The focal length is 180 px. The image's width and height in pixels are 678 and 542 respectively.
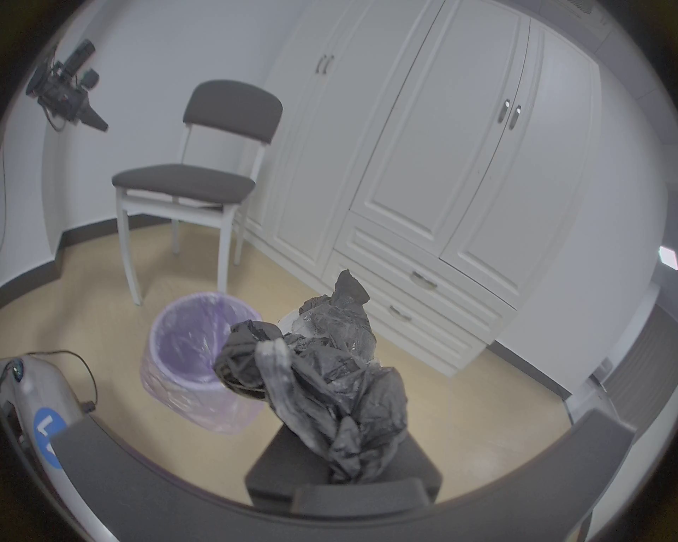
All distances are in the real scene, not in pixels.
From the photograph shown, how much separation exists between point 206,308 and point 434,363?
0.911 m

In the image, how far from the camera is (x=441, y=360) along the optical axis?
72.2 centimetres

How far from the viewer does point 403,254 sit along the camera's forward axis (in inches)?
26.69

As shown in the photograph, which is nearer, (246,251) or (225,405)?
(225,405)

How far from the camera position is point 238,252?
0.839 metres

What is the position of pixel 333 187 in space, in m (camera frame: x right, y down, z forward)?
(-0.020, -0.354, 0.734)

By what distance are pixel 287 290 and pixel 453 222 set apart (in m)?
0.763

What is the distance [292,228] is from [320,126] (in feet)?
1.617

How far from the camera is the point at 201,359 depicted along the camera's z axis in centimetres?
33.1

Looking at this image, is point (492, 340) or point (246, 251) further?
point (246, 251)

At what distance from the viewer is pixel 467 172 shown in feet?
1.641

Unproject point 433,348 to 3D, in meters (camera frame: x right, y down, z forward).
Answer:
(0.420, 0.343, 0.725)

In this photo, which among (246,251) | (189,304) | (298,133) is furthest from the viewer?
(246,251)

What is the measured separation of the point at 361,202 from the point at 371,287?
0.360 m

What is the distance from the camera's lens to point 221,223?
1.365ft

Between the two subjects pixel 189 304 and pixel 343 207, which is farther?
pixel 343 207

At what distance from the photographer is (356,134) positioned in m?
0.624

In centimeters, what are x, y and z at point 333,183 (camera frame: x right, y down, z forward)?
(-2.1, -37.0, 72.9)

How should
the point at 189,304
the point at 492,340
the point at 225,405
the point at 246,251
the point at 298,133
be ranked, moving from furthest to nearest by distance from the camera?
the point at 246,251, the point at 298,133, the point at 492,340, the point at 189,304, the point at 225,405

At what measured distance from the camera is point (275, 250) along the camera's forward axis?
0.998m

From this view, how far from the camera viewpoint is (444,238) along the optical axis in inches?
23.67

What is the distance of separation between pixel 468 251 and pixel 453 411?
0.654 meters

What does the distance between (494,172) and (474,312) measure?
51.4cm
